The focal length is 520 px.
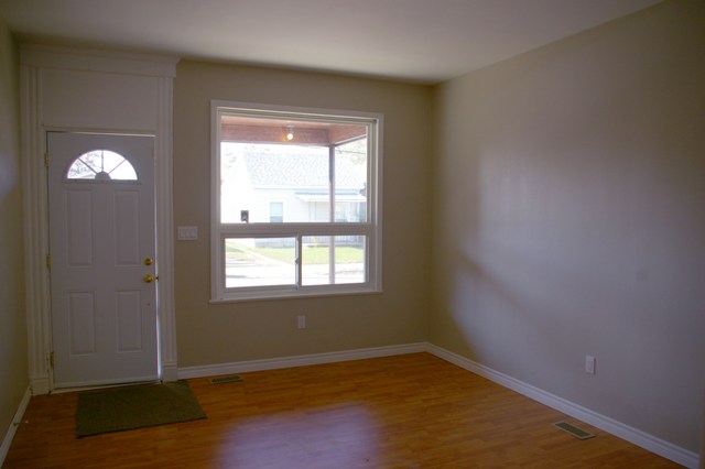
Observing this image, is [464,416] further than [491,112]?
No

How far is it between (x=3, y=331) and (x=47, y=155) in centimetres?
146

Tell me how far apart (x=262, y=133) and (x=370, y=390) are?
7.94 ft

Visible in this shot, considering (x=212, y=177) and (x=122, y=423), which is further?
(x=212, y=177)

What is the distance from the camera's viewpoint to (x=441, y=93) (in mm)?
5074

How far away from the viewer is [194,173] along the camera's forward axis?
14.3 ft

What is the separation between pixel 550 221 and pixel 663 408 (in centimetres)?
141

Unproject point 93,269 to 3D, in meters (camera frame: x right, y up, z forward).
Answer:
(-2.05, -0.27, 4.09)

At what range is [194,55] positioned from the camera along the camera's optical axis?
416cm

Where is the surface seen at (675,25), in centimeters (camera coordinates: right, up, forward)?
(186, 120, 298)

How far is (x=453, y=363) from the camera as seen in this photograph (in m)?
4.89

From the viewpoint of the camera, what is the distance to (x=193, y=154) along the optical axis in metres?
4.35

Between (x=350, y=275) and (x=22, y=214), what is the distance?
110 inches

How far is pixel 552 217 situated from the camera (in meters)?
3.80

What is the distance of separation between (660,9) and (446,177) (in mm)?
2303

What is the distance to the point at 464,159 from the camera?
187 inches

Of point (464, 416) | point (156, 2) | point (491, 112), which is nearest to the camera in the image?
point (156, 2)

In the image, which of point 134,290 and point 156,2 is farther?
point 134,290

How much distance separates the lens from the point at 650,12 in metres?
3.10

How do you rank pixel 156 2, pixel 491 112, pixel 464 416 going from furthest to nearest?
pixel 491 112 > pixel 464 416 > pixel 156 2

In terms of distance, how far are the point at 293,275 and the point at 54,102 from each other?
2.38 metres

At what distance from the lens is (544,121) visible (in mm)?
3863

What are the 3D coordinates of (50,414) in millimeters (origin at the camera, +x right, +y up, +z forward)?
(-2095, -1248, 3588)
